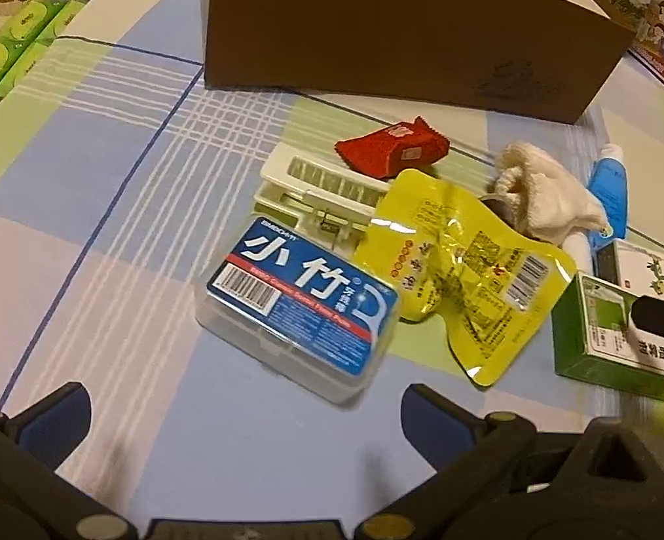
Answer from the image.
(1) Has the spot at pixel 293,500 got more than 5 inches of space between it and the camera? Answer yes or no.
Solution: Yes
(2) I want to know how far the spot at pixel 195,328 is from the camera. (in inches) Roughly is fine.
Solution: ~9 inches
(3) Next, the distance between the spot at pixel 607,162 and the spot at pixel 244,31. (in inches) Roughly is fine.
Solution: ~12 inches
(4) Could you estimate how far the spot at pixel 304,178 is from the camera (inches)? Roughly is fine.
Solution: ~11 inches
